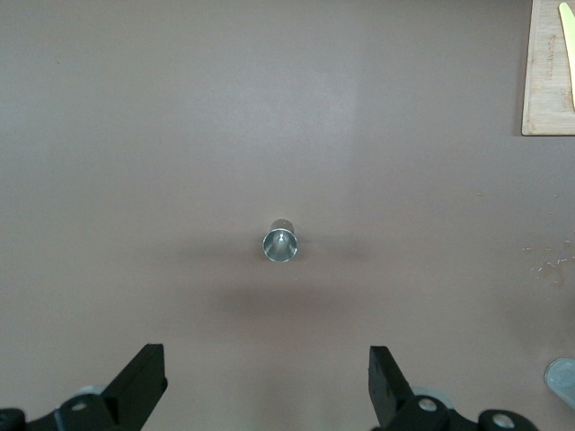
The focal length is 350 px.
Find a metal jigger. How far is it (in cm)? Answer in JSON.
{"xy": [280, 242], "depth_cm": 49.9}
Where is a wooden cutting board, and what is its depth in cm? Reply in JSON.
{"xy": [548, 105], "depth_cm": 55.7}
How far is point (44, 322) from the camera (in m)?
0.614
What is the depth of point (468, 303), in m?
0.628
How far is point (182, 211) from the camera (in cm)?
58.8
